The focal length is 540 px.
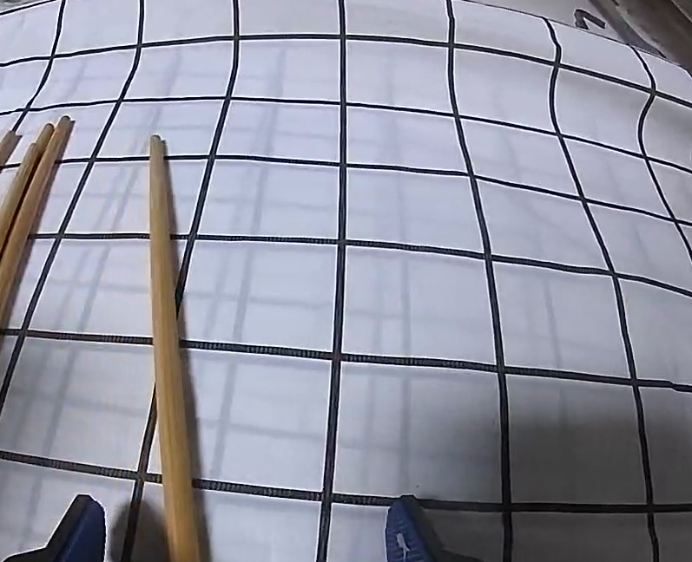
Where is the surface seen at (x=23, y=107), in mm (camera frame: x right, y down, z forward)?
(-141, -87, 205)

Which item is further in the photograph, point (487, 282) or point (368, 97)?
point (368, 97)

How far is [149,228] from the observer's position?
164mm

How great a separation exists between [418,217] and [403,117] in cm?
5.7

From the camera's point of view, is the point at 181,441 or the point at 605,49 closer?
the point at 181,441

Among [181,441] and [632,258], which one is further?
[632,258]

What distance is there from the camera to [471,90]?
22.2cm

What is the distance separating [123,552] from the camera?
10.7cm

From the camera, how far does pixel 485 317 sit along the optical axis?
155mm

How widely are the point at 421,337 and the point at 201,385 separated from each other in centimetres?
6.2

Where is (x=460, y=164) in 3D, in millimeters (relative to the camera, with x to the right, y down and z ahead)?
(44, -44, 195)

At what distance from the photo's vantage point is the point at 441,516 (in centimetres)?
12.0

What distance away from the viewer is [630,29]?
281 mm

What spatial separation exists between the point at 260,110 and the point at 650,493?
0.625 ft

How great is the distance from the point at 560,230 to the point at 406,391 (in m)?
0.09

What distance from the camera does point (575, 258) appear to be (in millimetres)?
173

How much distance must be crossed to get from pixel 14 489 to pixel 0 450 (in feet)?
0.04

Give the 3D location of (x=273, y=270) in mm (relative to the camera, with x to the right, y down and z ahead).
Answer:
(-21, -3, 159)

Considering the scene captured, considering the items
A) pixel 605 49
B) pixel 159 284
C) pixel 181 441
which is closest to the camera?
pixel 181 441

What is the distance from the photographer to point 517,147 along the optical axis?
0.21 metres

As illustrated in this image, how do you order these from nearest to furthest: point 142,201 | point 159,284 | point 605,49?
point 159,284 → point 142,201 → point 605,49

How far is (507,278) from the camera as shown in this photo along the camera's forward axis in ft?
0.54

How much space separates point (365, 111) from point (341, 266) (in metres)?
0.08
